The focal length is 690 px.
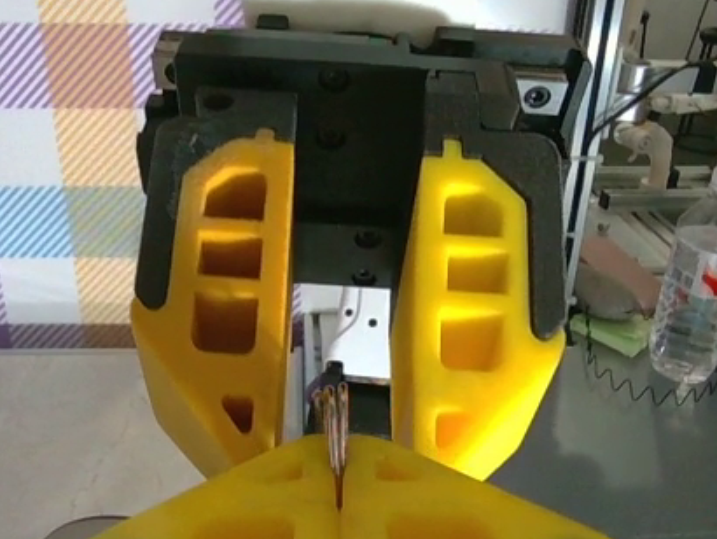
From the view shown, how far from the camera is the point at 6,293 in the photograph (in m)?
0.795

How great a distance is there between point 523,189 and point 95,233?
0.722 m

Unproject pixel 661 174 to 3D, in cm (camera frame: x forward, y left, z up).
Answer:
(122.3, -53.8, 17.0)

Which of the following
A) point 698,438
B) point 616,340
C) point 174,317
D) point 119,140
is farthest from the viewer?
point 616,340

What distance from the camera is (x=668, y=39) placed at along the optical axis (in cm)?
386.9

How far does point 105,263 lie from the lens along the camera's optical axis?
2.586 feet

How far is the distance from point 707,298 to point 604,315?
5.12 inches

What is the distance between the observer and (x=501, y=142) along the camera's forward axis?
0.133 meters

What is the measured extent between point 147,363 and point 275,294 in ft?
0.078

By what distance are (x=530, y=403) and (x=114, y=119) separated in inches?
27.02

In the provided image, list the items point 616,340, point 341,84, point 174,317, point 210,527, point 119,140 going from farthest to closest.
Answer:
point 616,340 > point 119,140 > point 341,84 > point 174,317 > point 210,527

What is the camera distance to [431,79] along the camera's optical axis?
0.461 ft

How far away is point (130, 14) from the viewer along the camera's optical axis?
26.10 inches

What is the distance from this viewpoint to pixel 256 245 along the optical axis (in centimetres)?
12.1

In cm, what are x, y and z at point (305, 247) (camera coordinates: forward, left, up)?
(17.0, 1.3, 0.6)

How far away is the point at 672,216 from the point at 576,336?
0.482m

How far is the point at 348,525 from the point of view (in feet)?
0.230

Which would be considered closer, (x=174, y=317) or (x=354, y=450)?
(x=354, y=450)

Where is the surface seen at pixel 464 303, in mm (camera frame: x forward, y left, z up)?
(118, -18, -6)

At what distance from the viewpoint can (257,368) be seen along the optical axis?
0.110 meters

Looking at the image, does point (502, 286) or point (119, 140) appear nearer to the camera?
point (502, 286)

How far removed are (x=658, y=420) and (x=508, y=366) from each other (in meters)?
0.644

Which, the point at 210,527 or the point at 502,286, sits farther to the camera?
the point at 502,286
